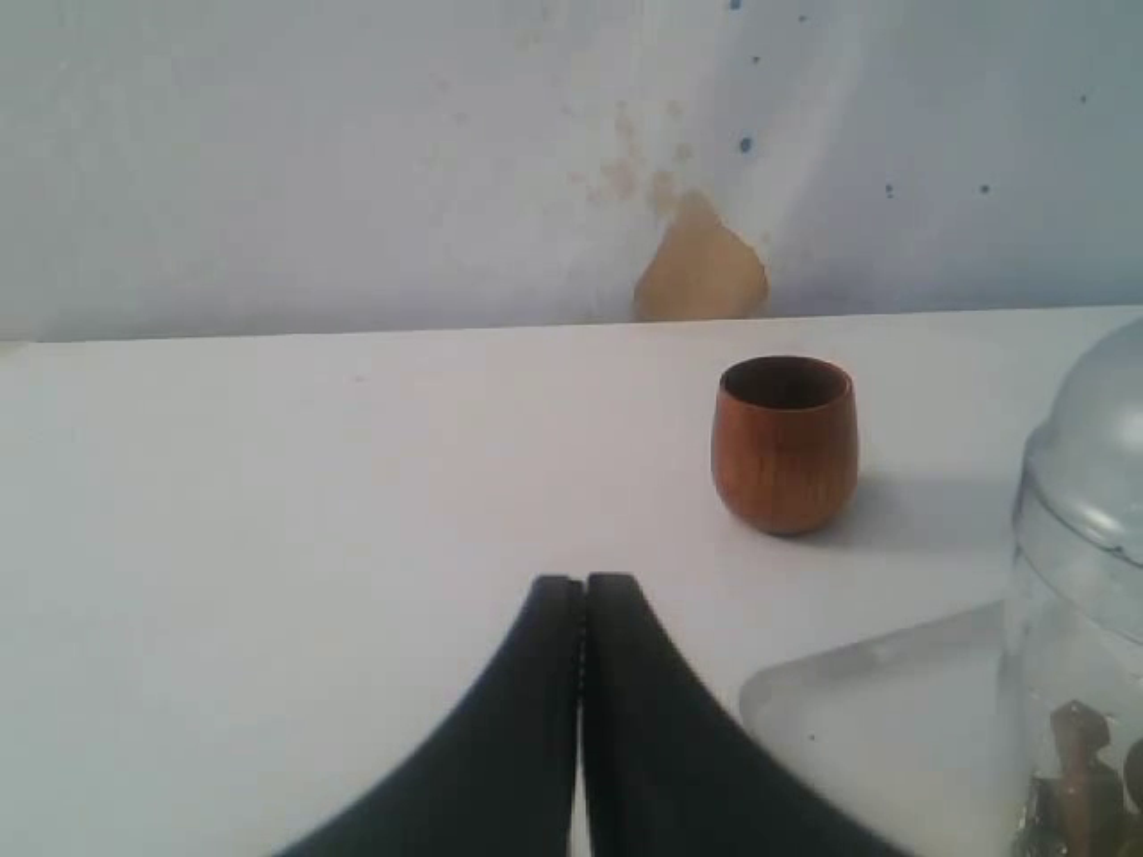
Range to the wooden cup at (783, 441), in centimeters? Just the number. 41.4
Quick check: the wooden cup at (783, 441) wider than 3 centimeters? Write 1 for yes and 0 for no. 1
